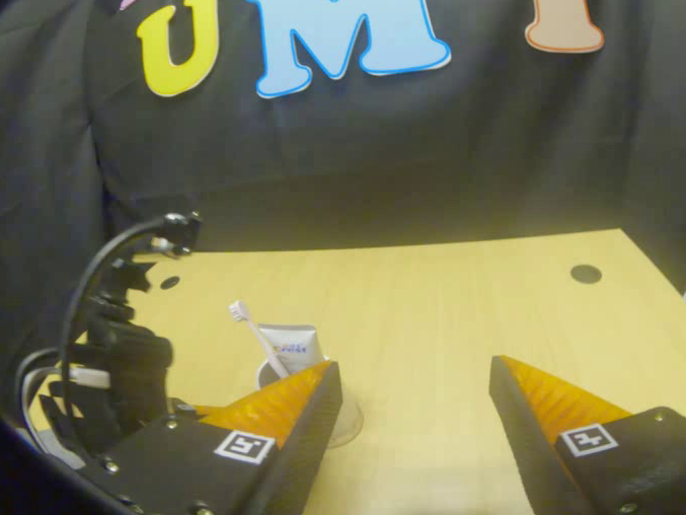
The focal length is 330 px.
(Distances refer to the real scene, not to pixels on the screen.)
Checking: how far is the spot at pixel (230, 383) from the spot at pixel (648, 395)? Straight line: 57.3 centimeters.
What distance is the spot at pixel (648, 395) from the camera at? Its depth is about 23.1 centimeters.
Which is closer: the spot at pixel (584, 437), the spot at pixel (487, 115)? Closer: the spot at pixel (584, 437)
